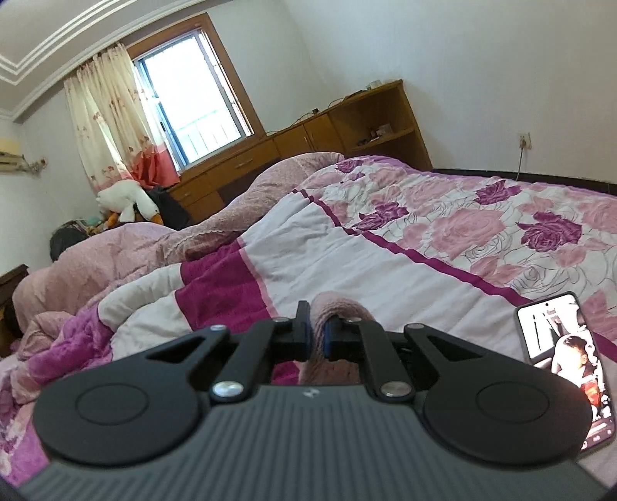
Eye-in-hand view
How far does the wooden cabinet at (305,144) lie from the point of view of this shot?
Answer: 7.6 feet
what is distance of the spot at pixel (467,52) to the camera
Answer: 3.7 feet
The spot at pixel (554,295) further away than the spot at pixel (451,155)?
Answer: no
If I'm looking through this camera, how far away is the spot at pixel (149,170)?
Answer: 7.0 feet
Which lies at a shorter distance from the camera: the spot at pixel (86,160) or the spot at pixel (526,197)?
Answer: the spot at pixel (526,197)
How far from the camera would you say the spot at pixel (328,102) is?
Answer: 8.8 feet
